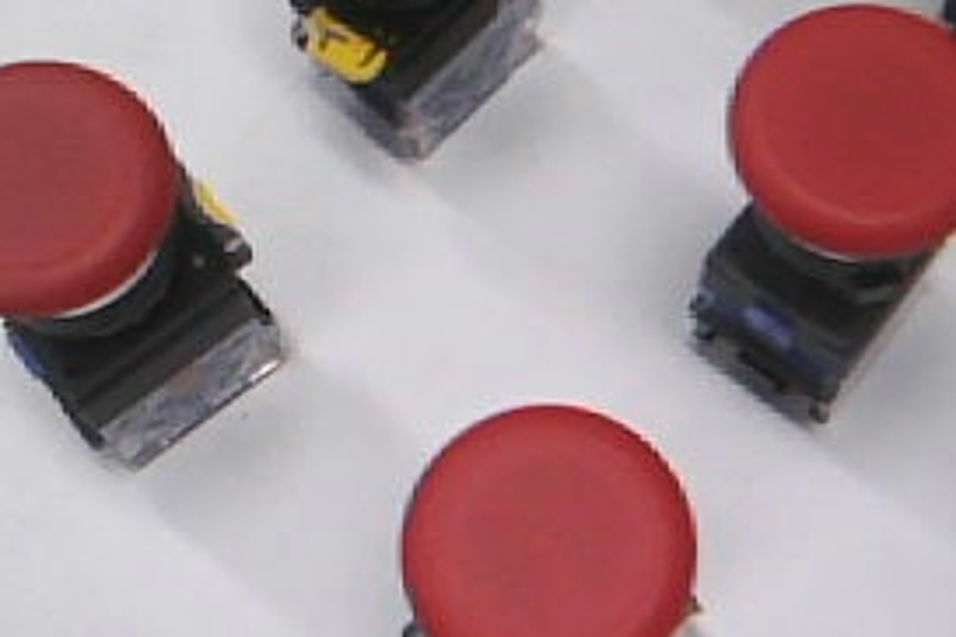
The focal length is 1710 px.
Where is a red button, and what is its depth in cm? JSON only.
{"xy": [551, 526], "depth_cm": 22.0}
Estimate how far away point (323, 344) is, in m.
0.307
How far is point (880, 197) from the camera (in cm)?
23.3
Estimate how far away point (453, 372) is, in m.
0.305
